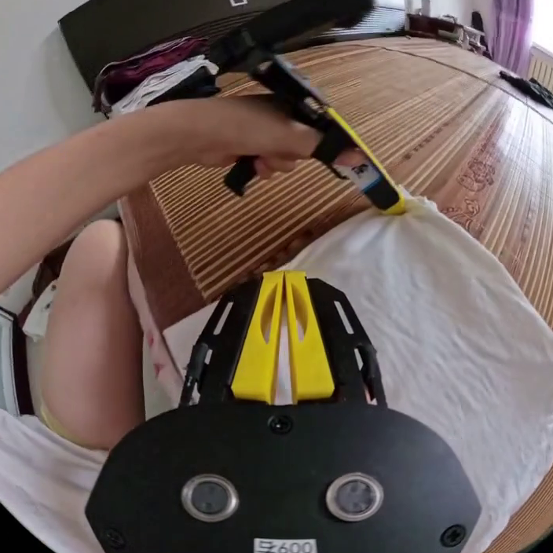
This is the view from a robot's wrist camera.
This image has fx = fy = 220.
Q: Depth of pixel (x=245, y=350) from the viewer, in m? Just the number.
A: 0.075
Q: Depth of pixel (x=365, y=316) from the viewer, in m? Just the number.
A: 0.193
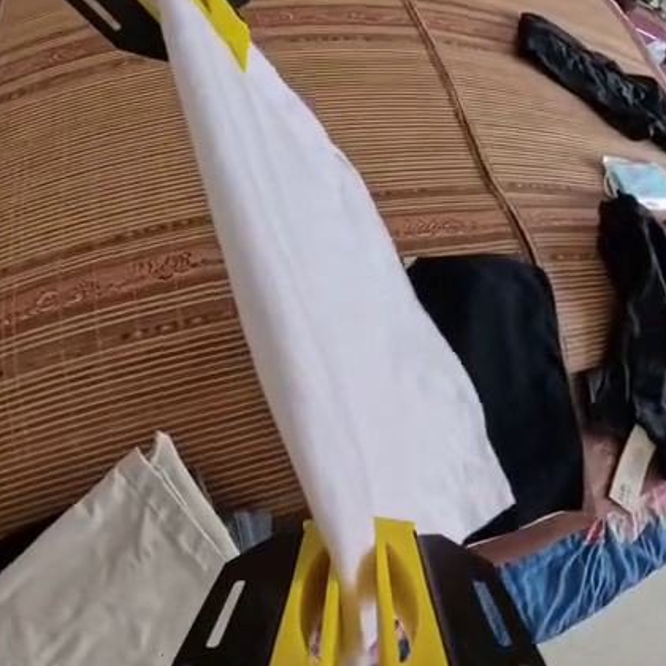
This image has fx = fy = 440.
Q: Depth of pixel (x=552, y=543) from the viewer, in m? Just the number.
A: 0.413
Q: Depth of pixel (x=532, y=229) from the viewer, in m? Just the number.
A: 0.536
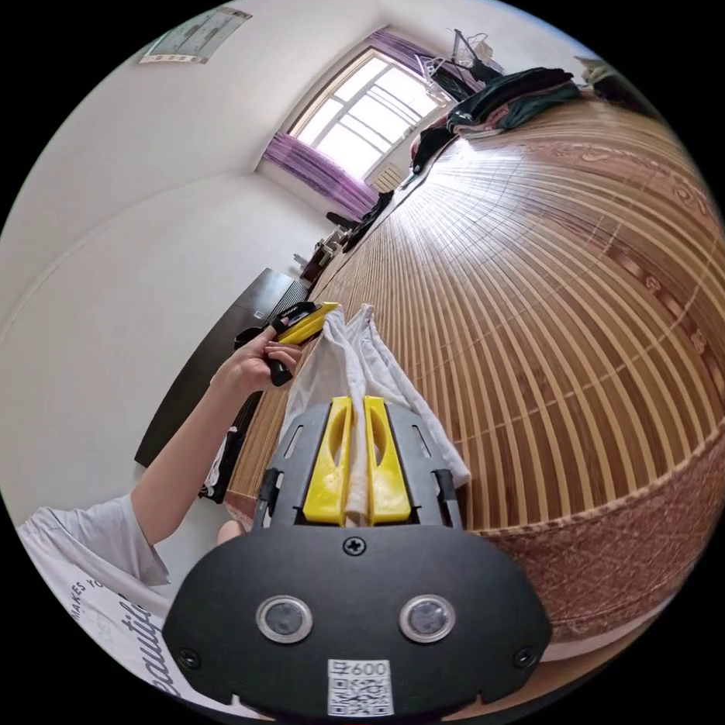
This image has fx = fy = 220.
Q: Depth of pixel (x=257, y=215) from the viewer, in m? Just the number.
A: 2.992
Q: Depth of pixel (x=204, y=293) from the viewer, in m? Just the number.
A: 1.941
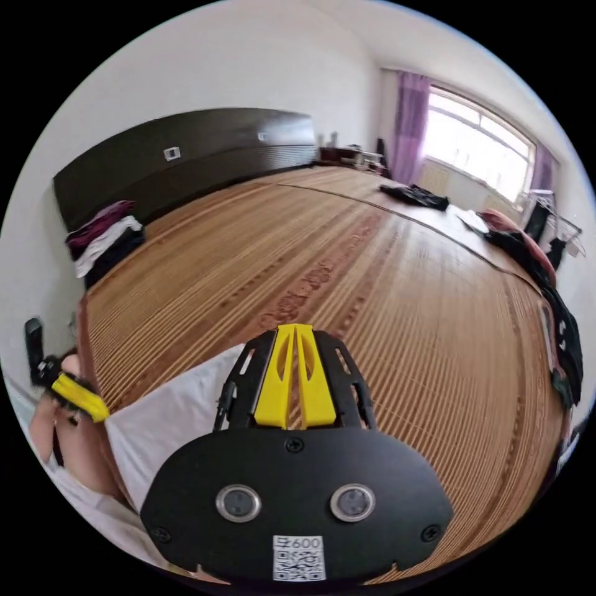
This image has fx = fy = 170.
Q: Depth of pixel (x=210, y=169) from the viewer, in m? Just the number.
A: 1.023
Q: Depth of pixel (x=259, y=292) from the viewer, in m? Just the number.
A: 0.392
